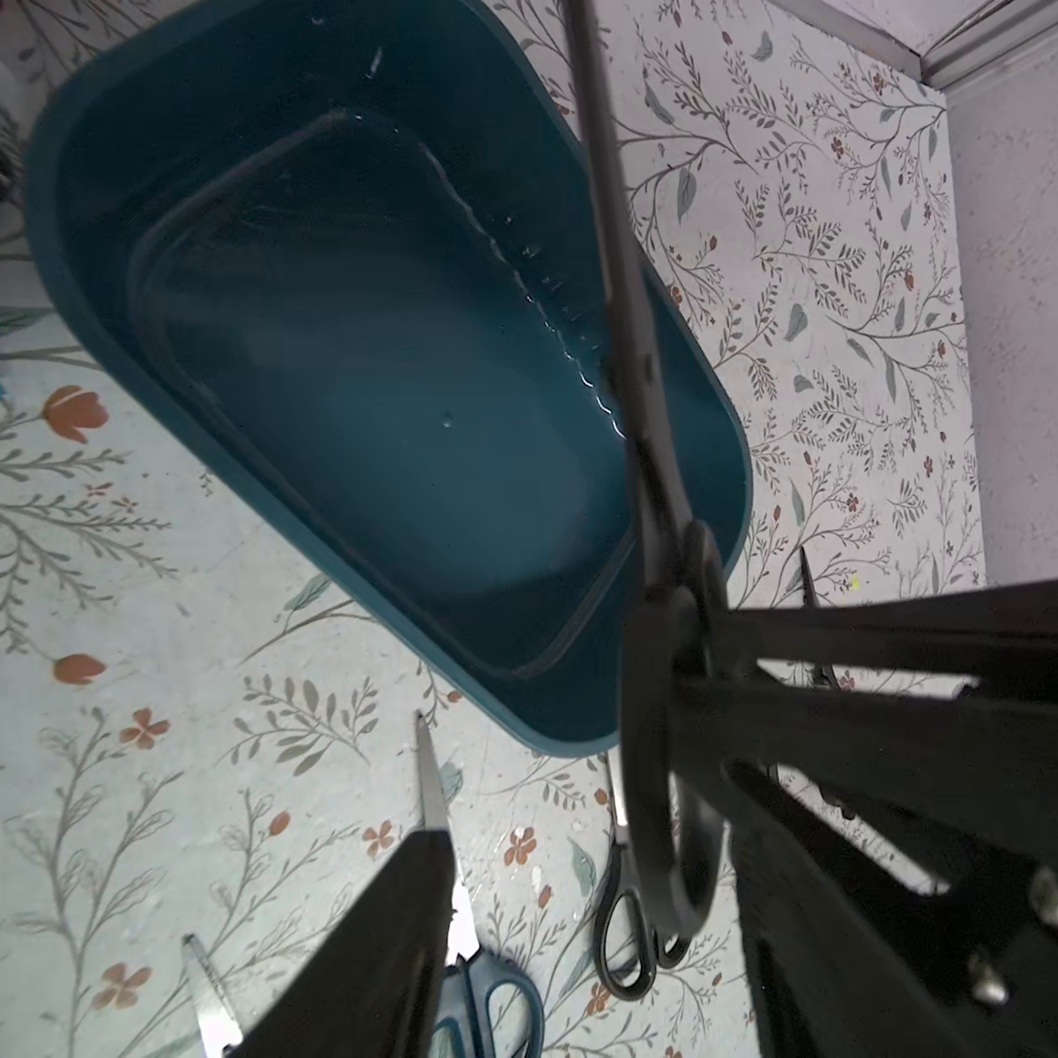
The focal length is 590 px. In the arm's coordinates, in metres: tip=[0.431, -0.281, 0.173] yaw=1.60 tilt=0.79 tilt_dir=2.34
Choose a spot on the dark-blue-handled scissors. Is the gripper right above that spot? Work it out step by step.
Dark-blue-handled scissors: at (478, 972)
Where the gripper would land: (351, 677)
Gap right in the image ≈ 0.051 m
Gap up in the image ≈ -0.121 m
Image right, in the arm's axes = (cos(yaw), sin(yaw)) = (cos(1.60), sin(1.60)) = (-0.029, 1.000)
Image up, in the arm's axes = (-sin(yaw), cos(yaw)) = (-1.000, -0.029)
Move = gap right * image right + gap up * image up = 0.051 * (-0.029, 1.000) + (-0.121) * (-1.000, -0.029) = (0.120, 0.055) m
New position = tip + move = (0.431, -0.281) + (0.120, 0.055) = (0.551, -0.226) m
Distance to move = sqrt(0.120^2 + 0.055^2) = 0.132 m
Lined up (within 0.02 m)? 0.132 >= 0.02, so no
